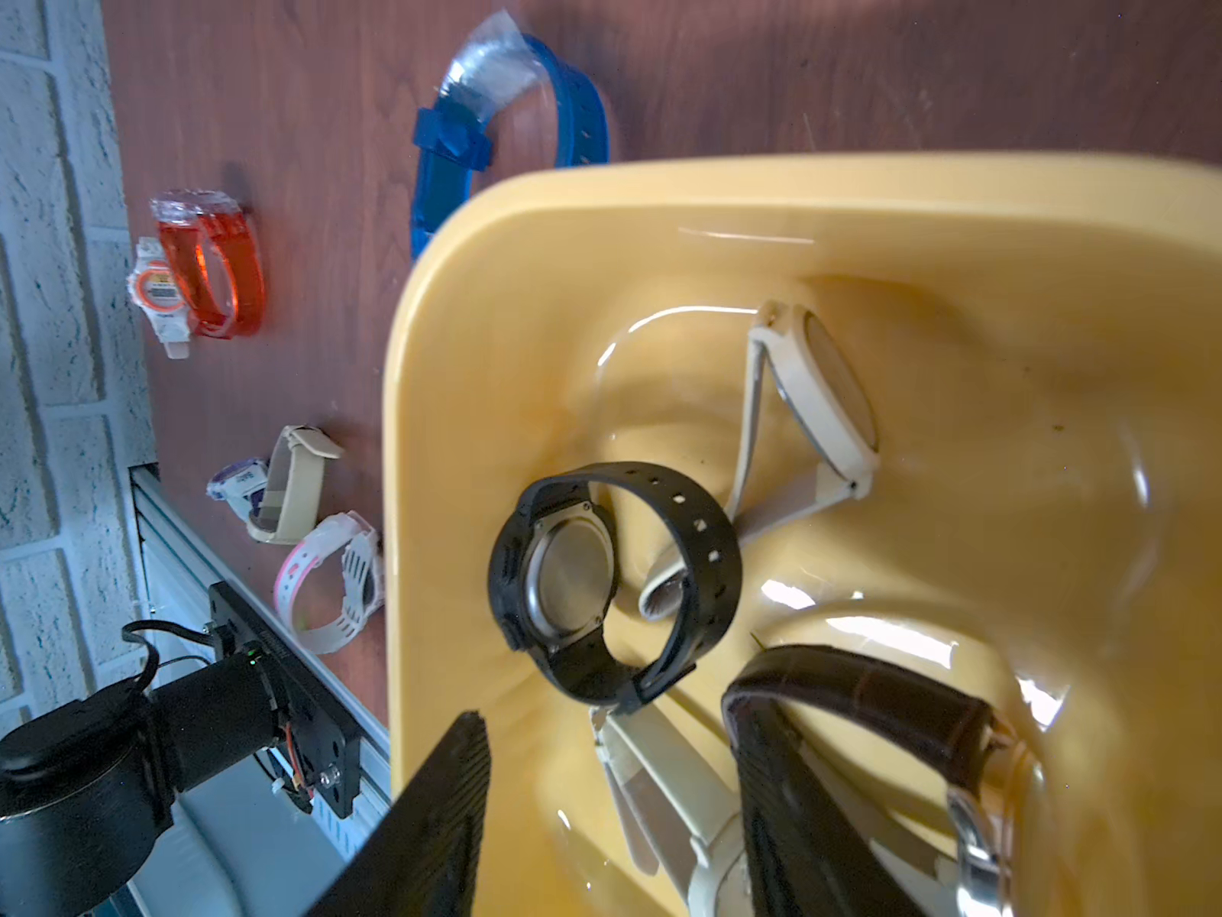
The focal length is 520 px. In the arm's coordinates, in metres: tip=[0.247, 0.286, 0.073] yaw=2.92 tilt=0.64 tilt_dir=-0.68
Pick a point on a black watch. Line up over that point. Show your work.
Black watch: pixel (552, 562)
Where the gripper would land: (696, 658)
Gap right in the picture ≈ -0.046 m
Gap up in the picture ≈ 0.011 m
Picture right, in the arm's axes = (cos(yaw), sin(yaw)) = (cos(2.92), sin(2.92)) = (-0.976, 0.220)
Picture up, in the arm's axes = (-sin(yaw), cos(yaw)) = (-0.220, -0.976)
Move = gap right × picture right + gap up × picture up = -0.046 × (-0.976, 0.220) + 0.011 × (-0.220, -0.976) = (0.042, -0.021) m
Goal = tip + move = (0.247, 0.286) + (0.042, -0.021) = (0.289, 0.265) m
Distance to move = √(0.042² + (-0.021)²) = 0.047 m
Lined up to begin with (within 0.02 m)? 0.047 ≥ 0.02, so no
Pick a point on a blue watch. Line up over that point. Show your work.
Blue watch: pixel (501, 65)
Where the gripper would land: (696, 658)
Gap right in the picture ≈ -0.076 m
Gap up in the picture ≈ 0.141 m
Picture right, in the arm's axes = (cos(yaw), sin(yaw)) = (cos(2.92), sin(2.92)) = (-0.976, 0.220)
Picture up, in the arm's axes = (-sin(yaw), cos(yaw)) = (-0.220, -0.976)
Move = gap right × picture right + gap up × picture up = -0.076 × (-0.976, 0.220) + 0.141 × (-0.220, -0.976) = (0.043, -0.154) m
Goal = tip + move = (0.247, 0.286) + (0.043, -0.154) = (0.290, 0.132) m
Distance to move = √(0.043² + (-0.154)²) = 0.160 m
Lined up to begin with (within 0.02 m)? 0.160 ≥ 0.02, so no
